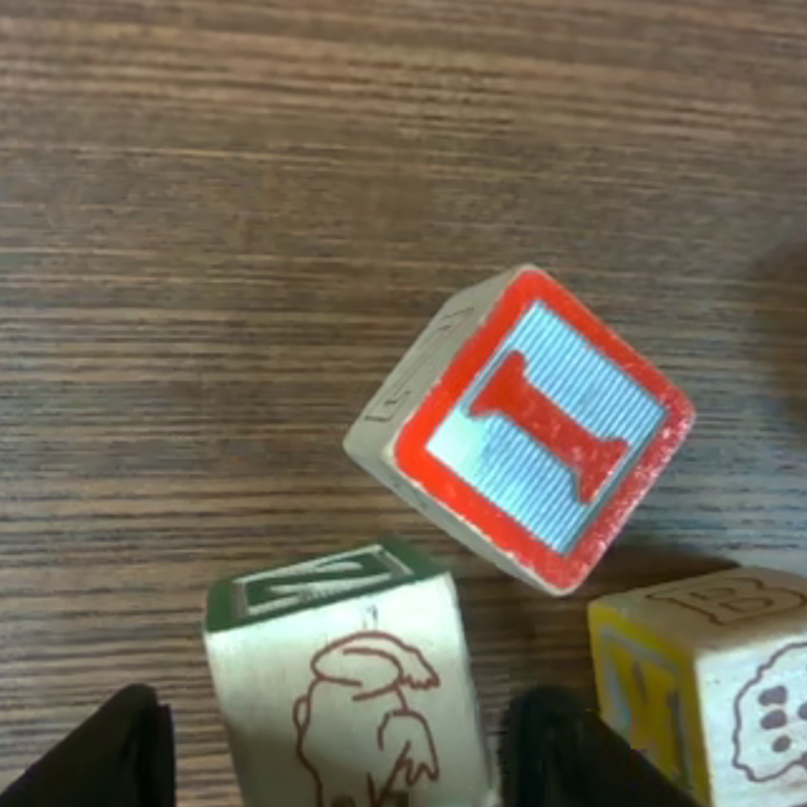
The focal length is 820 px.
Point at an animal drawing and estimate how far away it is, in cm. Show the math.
Position in the image: (344, 702)
Opposite edges: (298, 737), (432, 737)
Apparent size = 432 − 298 = 134 px
Physical size ≈ 1.6 cm
Distance from the camera = focal length × physical size ÷ apparent size = 820 × 1.6 ÷ 134 = 9.8 cm
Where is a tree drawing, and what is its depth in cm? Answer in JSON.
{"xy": [770, 702], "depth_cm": 10.5}
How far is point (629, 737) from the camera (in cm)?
12.3
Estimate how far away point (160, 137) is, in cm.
12.1
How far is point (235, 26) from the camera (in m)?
0.123
